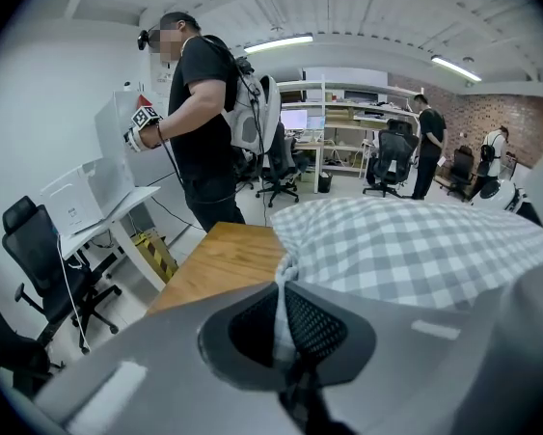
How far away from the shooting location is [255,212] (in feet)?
6.332

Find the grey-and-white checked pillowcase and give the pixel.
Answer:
[413,251]

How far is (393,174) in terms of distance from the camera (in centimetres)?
162.5

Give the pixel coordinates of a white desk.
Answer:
(123, 211)

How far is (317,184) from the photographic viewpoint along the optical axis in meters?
2.207

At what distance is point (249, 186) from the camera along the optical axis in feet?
8.692

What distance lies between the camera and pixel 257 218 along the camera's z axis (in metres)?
1.826

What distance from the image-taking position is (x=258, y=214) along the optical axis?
1.887 m

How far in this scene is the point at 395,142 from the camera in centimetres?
140.4
